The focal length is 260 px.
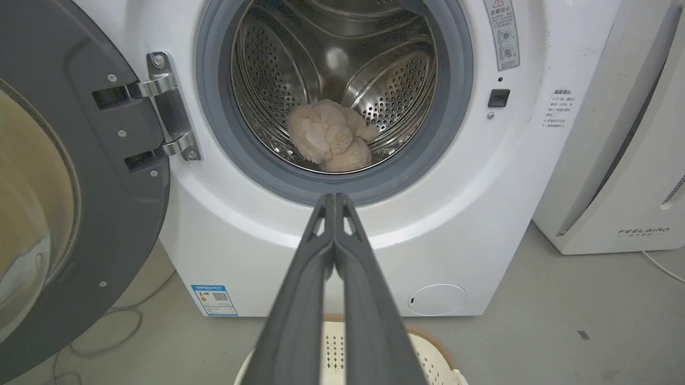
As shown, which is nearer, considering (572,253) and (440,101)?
(440,101)

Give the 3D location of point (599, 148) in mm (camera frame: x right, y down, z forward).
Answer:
(591, -87, 564)

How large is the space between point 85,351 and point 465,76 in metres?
0.895

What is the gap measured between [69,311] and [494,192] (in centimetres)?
57.6

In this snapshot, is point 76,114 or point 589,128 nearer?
point 76,114

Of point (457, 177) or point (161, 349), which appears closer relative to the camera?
point (457, 177)

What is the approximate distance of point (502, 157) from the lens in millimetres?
353

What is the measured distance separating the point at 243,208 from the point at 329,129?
0.238m

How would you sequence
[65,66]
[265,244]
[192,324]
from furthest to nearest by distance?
1. [192,324]
2. [265,244]
3. [65,66]

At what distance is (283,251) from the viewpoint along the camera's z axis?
1.464ft

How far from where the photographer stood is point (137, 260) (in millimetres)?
340

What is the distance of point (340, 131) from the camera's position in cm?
54.9

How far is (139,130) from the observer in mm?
289

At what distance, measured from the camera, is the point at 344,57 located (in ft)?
2.112

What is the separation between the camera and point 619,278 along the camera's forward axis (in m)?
0.630

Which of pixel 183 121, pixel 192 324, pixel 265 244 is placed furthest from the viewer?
pixel 192 324

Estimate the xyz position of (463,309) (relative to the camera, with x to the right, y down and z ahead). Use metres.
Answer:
(0.258, 0.257, 0.537)

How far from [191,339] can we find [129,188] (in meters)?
0.425

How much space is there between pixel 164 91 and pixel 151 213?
0.154 m

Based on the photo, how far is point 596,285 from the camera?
0.620 m

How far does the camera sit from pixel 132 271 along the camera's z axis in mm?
340

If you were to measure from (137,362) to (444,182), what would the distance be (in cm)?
69.9

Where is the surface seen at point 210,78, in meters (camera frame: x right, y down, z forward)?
(-0.159, -0.132, 0.315)
